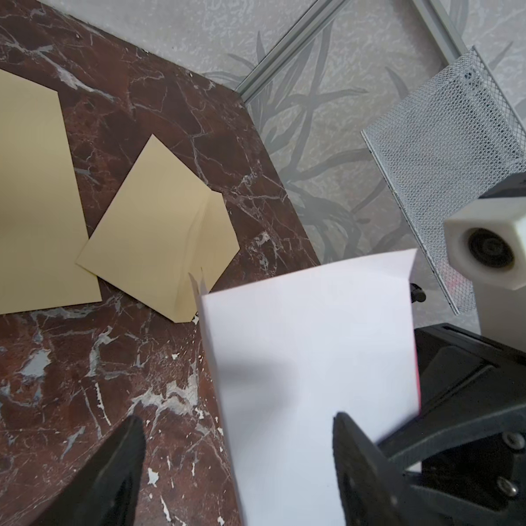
Depth to the envelope located at (x=0, y=225), please.
a) 363 millimeters b) 228 millimeters
Answer:
b)
distance from the paper located at (x=163, y=236) to the envelope located at (x=0, y=225)?
a) 648 millimeters b) 154 millimeters c) 75 millimeters d) 316 millimeters
Answer:
b)
Determine the physical width of the paper located at (x=163, y=236).
a) 65 millimeters b) 162 millimeters c) 256 millimeters d) 103 millimeters
Answer:
b)
Depth reading at the paper located at (x=163, y=236)?
a) 655 millimeters b) 348 millimeters
Answer:
b)
